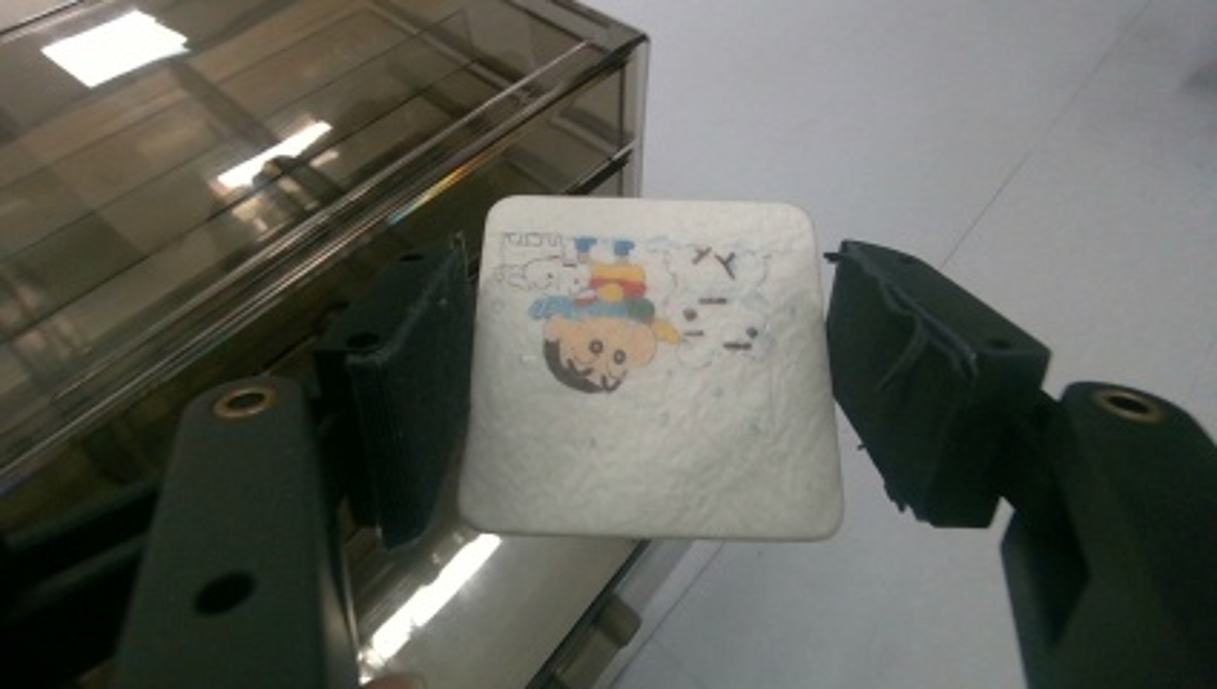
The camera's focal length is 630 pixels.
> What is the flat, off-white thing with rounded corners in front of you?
It looks like a square coaster.
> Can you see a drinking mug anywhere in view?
No, there is no drinking mug in view.
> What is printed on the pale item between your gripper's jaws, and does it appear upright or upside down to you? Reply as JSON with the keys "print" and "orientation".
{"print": "cartoon child with dark hair and colourful clothes", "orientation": "upside down"}
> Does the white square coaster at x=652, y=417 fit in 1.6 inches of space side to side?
No
